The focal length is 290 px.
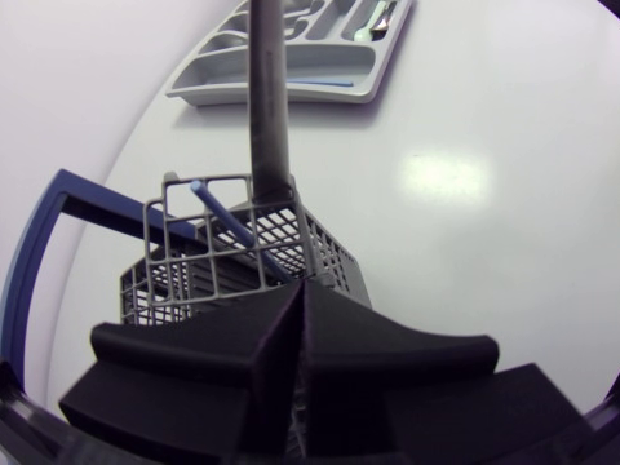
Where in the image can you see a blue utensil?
(218, 213)

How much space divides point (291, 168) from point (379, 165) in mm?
97

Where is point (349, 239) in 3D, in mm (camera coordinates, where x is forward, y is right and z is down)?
(251, 34, 6)

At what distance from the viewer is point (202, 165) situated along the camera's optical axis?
1.238ft

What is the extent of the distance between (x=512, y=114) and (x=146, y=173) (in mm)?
532

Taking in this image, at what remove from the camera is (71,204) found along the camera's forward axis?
0.318 feet

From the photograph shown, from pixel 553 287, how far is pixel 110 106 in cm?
78.6

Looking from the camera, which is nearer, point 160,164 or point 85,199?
point 85,199

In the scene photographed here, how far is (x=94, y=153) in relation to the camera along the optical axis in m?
0.500

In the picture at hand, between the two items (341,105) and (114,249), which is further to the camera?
(114,249)

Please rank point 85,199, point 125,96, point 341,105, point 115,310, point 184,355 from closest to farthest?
point 184,355 → point 85,199 → point 341,105 → point 115,310 → point 125,96

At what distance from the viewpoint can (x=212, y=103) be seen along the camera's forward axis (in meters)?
0.418

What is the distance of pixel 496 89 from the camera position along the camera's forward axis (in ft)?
0.769

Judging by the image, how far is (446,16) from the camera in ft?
0.977

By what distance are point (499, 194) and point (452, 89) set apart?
0.130 m

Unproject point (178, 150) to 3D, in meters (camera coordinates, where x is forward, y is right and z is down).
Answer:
(0.421, -0.210, -0.128)

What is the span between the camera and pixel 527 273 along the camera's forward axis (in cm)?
17.8

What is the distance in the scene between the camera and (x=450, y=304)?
0.650 feet
